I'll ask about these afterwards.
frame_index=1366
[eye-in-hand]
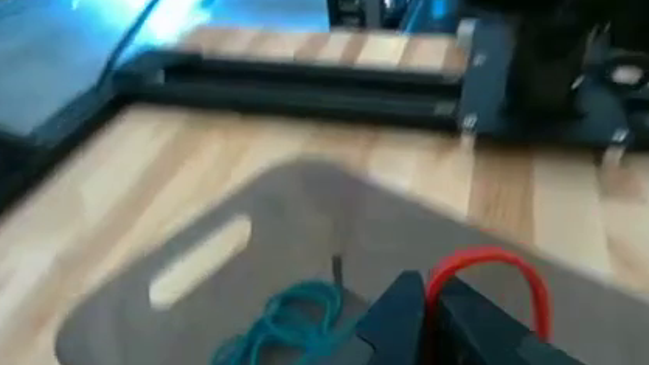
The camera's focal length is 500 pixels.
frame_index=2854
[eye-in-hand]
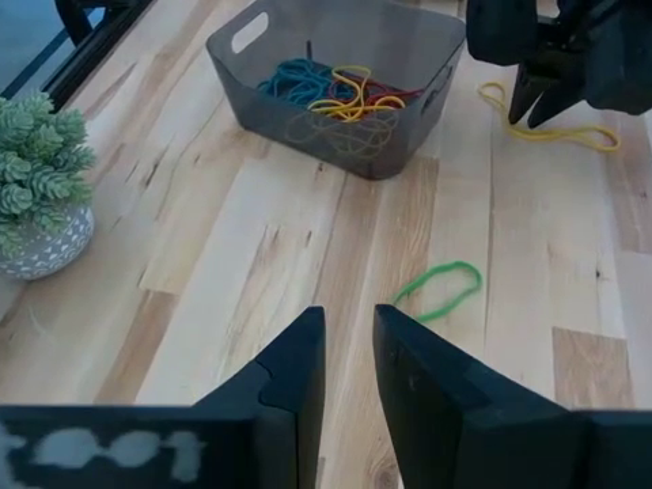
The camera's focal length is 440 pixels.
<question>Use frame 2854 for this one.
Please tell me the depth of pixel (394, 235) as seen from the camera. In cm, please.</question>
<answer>around 34.9 cm</answer>
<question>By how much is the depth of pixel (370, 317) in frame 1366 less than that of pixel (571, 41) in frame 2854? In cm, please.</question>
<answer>23.6 cm</answer>
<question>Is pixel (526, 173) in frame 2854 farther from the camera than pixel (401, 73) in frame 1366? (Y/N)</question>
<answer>N</answer>
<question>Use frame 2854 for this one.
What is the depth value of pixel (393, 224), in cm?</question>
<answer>around 35.5 cm</answer>
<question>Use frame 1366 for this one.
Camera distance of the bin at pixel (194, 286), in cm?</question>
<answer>around 26.5 cm</answer>
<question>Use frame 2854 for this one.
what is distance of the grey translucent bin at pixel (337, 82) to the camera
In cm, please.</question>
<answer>around 44.1 cm</answer>
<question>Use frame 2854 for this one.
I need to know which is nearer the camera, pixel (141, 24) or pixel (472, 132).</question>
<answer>pixel (472, 132)</answer>
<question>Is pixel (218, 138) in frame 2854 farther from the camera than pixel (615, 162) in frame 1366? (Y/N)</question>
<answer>Y</answer>
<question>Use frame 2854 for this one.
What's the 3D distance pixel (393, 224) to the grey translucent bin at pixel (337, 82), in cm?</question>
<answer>around 17.5 cm</answer>
